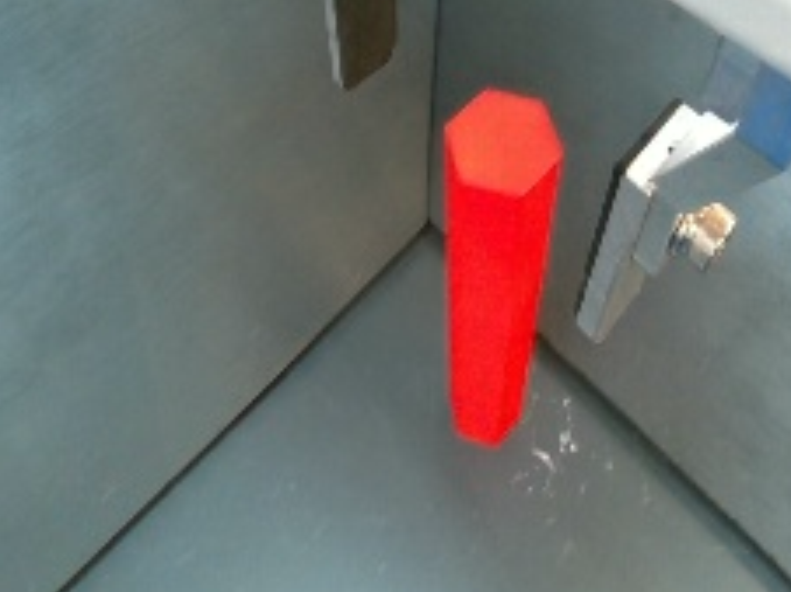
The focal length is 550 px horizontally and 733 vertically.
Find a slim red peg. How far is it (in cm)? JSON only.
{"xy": [502, 152], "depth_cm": 18.8}
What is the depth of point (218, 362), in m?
0.298
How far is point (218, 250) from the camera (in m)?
0.295
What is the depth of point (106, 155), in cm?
26.7
